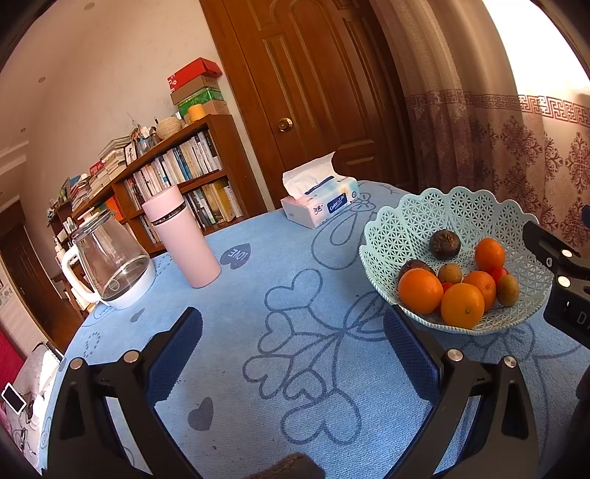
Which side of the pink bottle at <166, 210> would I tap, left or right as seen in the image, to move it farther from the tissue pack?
right

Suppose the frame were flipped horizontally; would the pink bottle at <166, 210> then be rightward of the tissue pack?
yes

